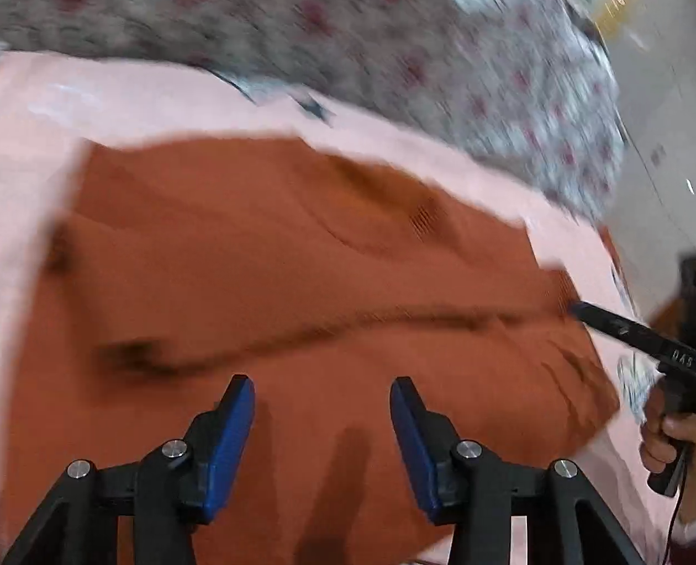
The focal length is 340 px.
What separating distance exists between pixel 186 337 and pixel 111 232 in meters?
0.073

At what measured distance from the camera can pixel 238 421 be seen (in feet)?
0.317

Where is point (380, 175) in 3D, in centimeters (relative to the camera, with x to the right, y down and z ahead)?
(2.9, -9.4, 29.1)

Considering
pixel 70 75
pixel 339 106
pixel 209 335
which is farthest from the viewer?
pixel 339 106

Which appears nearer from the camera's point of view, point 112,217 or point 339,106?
point 112,217

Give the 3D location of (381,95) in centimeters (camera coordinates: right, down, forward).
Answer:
(4.5, -23.5, 38.4)

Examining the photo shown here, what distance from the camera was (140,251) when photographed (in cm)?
15.2

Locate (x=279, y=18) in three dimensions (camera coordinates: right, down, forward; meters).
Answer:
(-0.064, -0.271, 0.267)

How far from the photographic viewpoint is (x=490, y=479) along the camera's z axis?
64 mm

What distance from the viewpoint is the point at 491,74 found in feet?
1.354

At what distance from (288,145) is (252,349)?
16.6 centimetres

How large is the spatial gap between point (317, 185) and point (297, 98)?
153 mm

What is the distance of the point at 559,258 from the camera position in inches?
18.00

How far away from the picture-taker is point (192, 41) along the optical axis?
26.3 cm

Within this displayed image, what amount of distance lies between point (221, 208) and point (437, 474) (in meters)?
0.186

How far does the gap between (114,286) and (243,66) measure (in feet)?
0.958

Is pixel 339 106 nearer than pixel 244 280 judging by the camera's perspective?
No

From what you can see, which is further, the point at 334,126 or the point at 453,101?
the point at 453,101

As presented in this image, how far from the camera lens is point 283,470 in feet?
0.432

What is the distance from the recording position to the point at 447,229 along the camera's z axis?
322mm

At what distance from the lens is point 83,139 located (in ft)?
0.624

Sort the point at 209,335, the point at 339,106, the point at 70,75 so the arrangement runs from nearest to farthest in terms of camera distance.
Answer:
the point at 209,335 < the point at 70,75 < the point at 339,106

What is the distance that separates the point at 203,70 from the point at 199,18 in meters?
0.063
